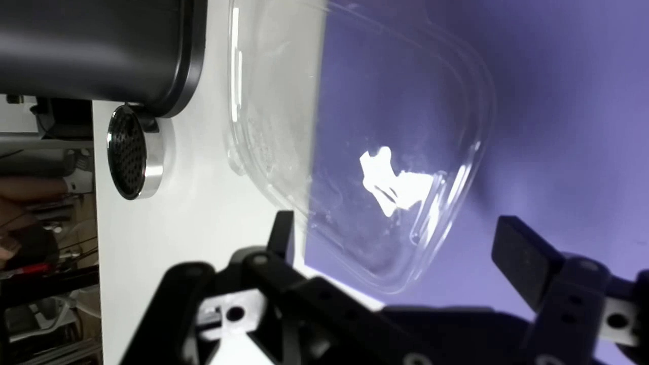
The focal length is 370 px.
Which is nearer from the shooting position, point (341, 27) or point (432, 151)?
point (432, 151)

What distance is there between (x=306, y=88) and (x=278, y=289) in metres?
0.173

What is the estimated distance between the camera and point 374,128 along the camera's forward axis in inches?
8.42

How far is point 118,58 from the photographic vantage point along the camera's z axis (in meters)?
0.290

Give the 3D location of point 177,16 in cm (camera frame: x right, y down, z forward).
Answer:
(-12.3, -13.9, 30.7)

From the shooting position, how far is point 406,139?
7.94 inches

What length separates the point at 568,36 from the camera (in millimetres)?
151

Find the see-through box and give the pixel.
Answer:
(354, 121)

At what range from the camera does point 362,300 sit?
0.233 meters

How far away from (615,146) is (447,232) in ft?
0.261

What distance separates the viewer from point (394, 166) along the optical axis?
208 mm

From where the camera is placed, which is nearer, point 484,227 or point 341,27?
point 484,227

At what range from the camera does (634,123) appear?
5.53 inches

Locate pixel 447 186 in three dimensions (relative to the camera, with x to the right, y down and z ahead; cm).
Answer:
(6.2, 0.1, 18.9)

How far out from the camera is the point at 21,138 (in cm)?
150.5

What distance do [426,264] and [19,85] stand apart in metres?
0.303

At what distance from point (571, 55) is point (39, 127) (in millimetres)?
1864

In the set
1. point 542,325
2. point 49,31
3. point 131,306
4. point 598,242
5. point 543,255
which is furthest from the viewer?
point 131,306
